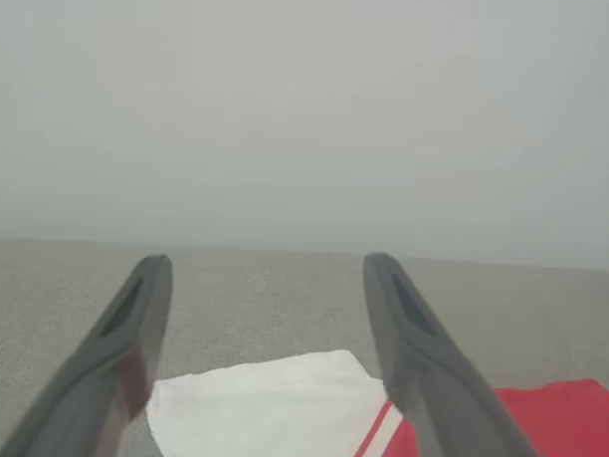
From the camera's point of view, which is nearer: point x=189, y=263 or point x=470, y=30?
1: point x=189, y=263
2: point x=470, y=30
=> 1
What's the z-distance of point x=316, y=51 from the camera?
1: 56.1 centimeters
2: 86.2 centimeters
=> 1
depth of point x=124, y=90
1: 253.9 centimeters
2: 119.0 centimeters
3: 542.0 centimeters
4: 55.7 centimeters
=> 4
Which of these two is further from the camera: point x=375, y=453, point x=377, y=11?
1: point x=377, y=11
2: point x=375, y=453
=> 1
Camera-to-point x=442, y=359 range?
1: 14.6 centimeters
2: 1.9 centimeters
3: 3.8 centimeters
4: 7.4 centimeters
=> 4
